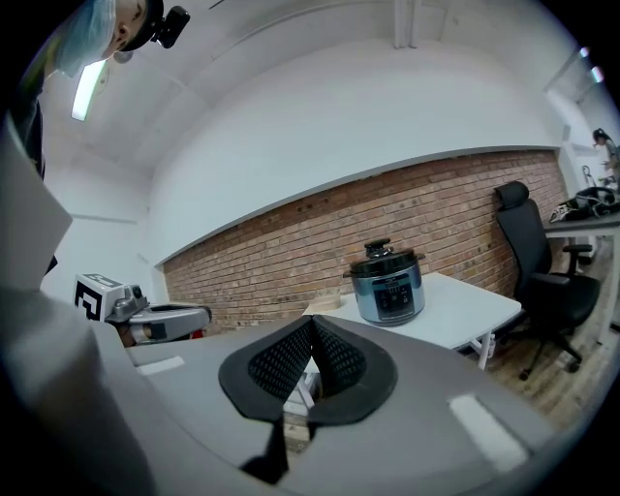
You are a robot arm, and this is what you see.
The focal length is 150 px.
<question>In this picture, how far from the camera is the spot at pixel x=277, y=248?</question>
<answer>~1030 mm</answer>
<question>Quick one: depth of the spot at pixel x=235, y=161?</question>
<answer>~996 mm</answer>
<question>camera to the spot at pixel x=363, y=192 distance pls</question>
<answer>~866 mm</answer>
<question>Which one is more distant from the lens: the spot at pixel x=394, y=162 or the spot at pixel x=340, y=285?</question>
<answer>the spot at pixel x=340, y=285</answer>
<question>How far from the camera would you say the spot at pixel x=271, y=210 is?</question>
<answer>~1049 mm</answer>
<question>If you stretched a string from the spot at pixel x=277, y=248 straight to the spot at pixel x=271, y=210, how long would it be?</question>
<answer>~285 mm</answer>
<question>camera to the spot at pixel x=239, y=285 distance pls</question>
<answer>~1131 mm</answer>
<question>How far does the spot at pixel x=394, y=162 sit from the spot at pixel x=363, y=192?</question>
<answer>~257 mm</answer>
